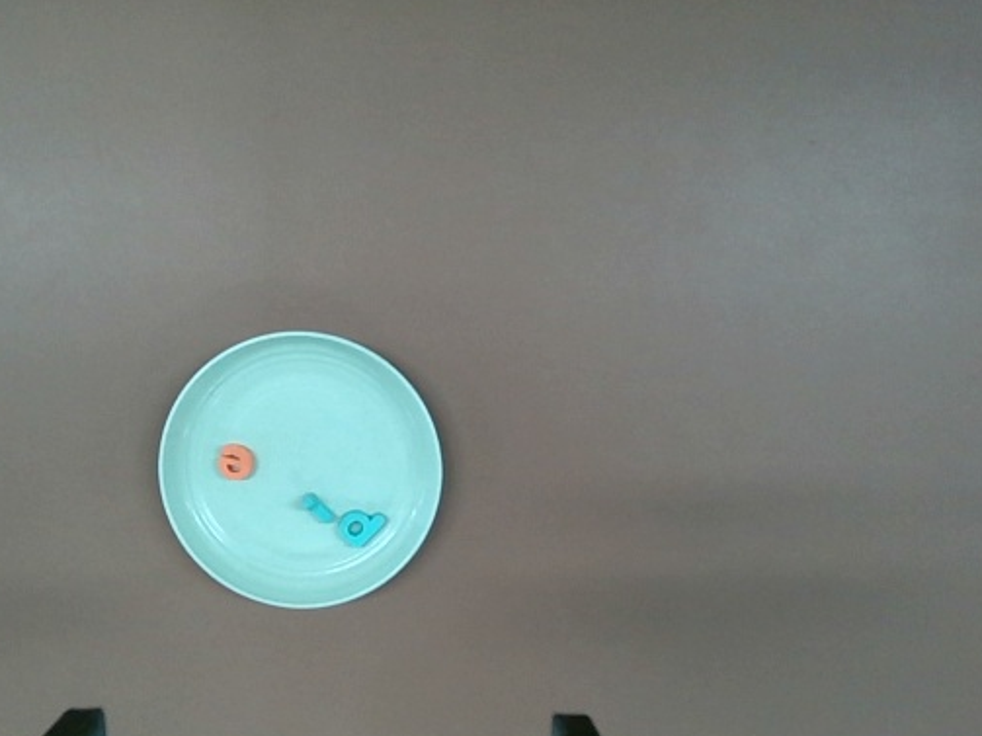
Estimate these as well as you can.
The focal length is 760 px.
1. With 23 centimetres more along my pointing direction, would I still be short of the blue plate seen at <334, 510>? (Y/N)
Y.
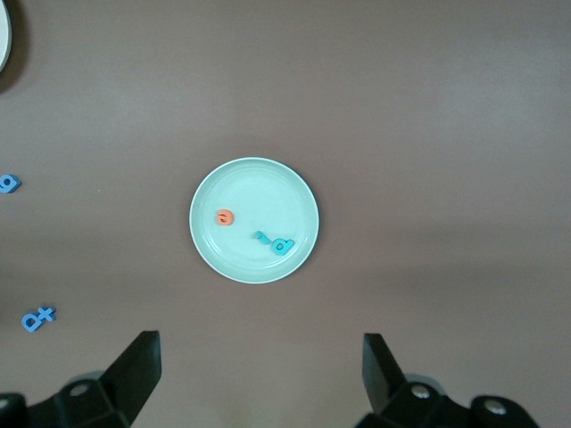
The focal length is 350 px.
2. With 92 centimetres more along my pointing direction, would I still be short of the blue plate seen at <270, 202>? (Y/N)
N.
